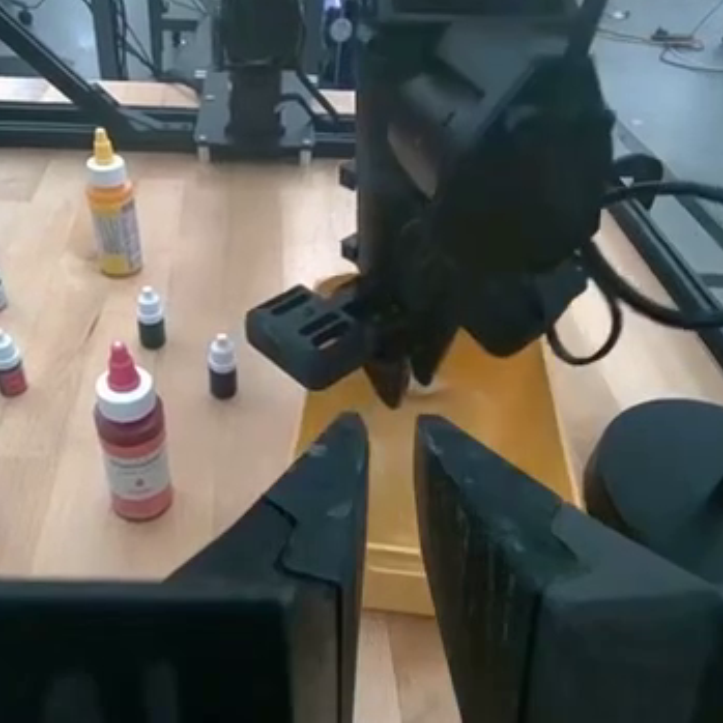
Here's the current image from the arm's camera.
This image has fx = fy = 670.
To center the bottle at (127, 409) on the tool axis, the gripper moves 10.2cm left and 8.6cm down.
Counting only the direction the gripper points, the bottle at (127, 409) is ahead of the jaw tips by 19.5cm.
